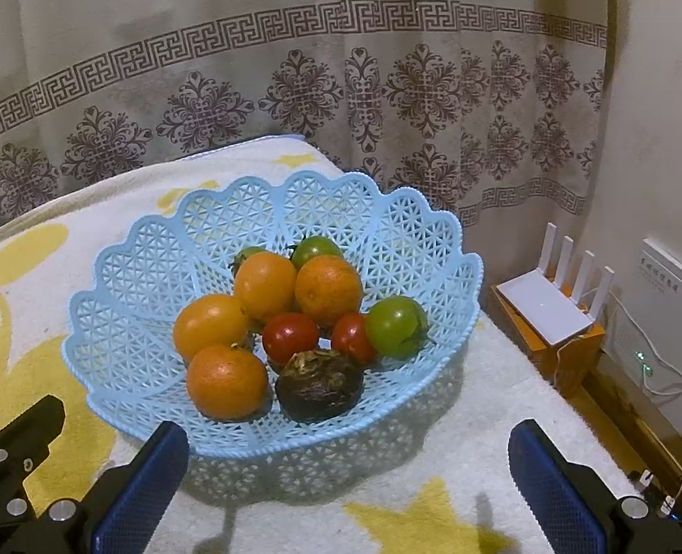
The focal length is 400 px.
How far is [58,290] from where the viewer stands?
301 mm

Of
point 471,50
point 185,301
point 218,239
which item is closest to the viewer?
point 185,301

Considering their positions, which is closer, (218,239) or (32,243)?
(218,239)

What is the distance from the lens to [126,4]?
39.2 cm

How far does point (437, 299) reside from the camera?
8.06 inches

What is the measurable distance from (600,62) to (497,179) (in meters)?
0.355

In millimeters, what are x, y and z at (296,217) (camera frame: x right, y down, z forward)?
(-32, -43, 284)

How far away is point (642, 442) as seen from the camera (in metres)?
0.741

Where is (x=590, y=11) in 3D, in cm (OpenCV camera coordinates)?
(48.3, -54.0, 54.5)

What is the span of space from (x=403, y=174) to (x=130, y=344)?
53.9 centimetres

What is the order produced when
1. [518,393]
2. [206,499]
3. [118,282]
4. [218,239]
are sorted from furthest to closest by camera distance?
[218,239], [118,282], [518,393], [206,499]

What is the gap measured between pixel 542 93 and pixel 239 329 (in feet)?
2.752

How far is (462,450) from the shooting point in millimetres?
162

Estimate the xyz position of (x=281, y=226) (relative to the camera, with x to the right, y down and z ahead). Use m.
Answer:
(-0.043, -0.037, 0.284)

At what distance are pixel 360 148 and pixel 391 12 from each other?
209mm

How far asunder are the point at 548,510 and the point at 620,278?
92.7cm

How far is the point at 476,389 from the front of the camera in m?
0.188

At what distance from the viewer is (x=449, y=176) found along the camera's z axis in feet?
2.022

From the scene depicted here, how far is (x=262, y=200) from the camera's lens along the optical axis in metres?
0.283

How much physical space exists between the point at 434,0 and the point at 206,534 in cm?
62.1

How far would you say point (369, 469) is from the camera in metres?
0.158

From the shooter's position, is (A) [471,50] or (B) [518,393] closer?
(B) [518,393]
